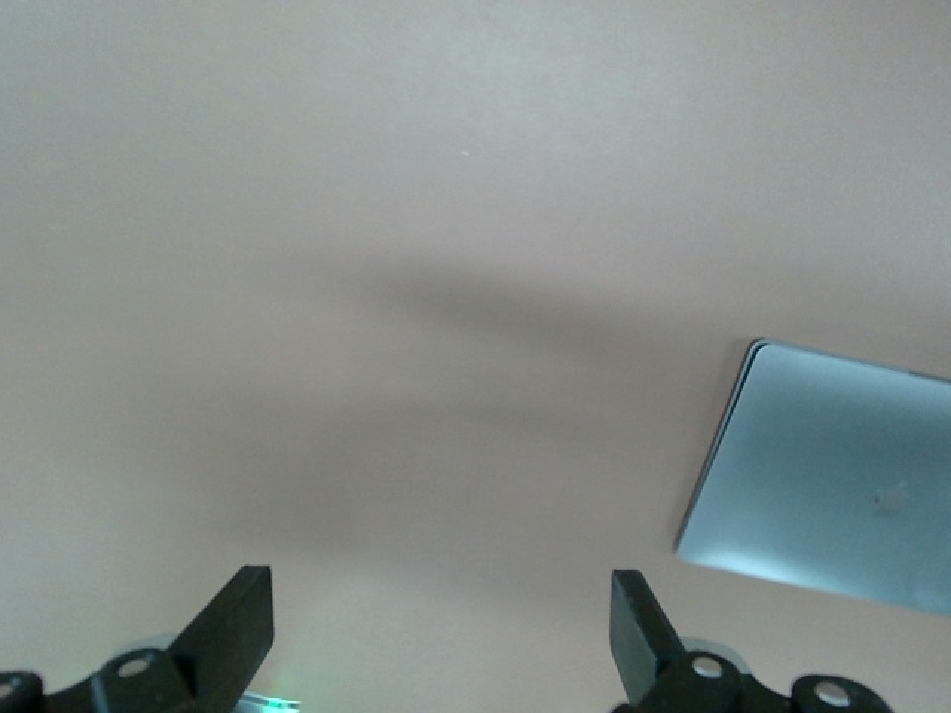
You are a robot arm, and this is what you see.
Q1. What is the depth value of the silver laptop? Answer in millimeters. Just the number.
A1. 476

